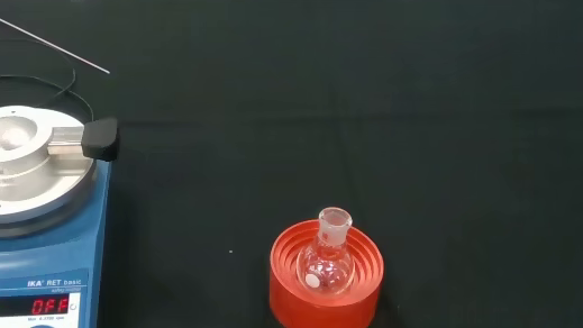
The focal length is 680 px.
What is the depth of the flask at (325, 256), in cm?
56.9
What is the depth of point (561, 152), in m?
0.764
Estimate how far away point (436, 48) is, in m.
0.924
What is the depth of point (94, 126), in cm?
60.7
